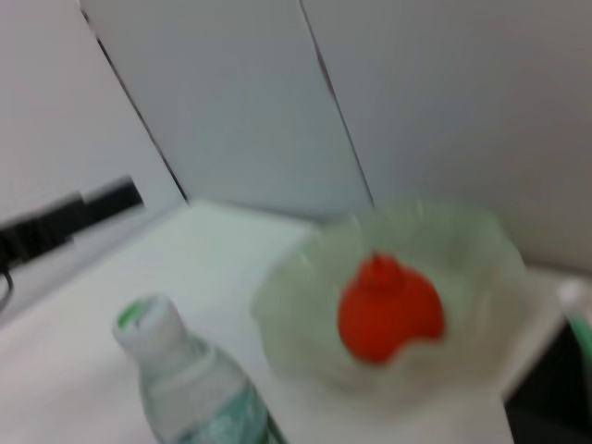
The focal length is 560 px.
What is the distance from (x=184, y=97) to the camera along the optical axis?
71.4cm

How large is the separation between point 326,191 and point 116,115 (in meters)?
0.386

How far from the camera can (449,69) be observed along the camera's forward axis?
416mm

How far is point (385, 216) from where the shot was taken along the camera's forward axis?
0.565 meters

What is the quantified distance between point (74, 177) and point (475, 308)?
1.929ft

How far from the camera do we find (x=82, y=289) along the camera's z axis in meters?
0.808

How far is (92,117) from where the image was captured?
2.631 ft

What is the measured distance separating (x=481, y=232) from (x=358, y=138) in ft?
0.466

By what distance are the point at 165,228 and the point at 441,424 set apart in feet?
2.014

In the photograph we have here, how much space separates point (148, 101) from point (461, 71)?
1.684ft

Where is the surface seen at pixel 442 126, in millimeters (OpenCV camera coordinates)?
(112, -78, 450)

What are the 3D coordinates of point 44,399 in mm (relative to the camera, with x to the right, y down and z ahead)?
(-269, 184, 591)

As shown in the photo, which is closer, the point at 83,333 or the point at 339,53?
the point at 339,53

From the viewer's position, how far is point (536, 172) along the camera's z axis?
1.357ft

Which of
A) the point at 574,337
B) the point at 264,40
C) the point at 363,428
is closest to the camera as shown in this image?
the point at 574,337

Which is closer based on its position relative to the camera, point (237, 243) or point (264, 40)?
point (264, 40)

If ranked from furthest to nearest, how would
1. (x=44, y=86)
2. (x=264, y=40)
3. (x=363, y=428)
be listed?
(x=44, y=86)
(x=264, y=40)
(x=363, y=428)

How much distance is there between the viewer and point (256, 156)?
674 mm

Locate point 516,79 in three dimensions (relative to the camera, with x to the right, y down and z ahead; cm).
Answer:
(14.5, -9.8, 38.2)

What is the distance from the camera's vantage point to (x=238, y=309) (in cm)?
61.0

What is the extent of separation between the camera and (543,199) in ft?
1.389

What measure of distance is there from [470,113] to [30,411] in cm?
51.5

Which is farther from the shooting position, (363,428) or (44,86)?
(44,86)
